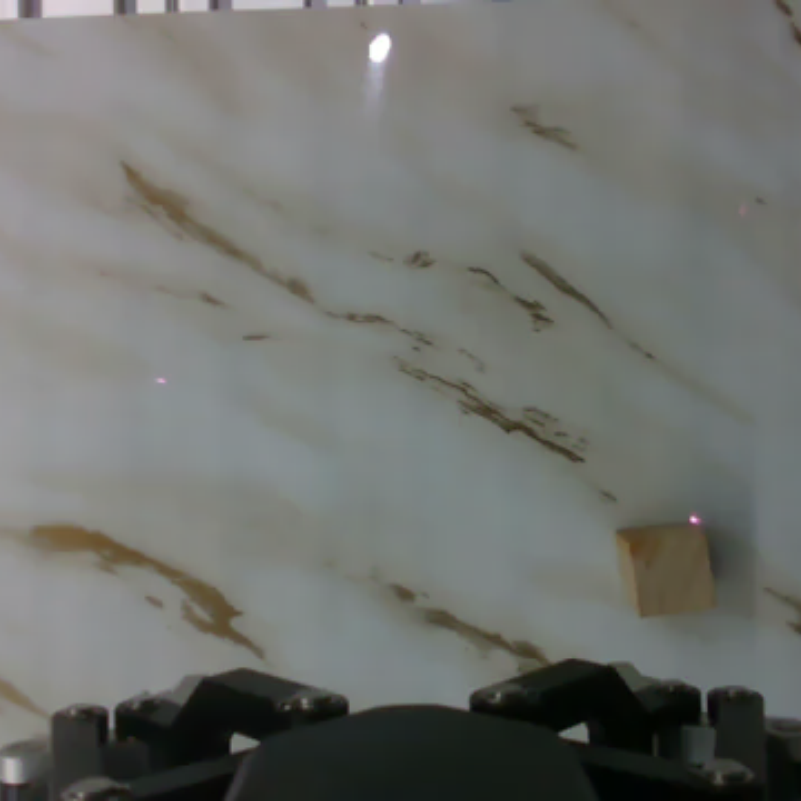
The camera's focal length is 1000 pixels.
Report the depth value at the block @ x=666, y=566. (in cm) 39.8 centimeters.
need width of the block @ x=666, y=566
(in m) 0.035 meters.
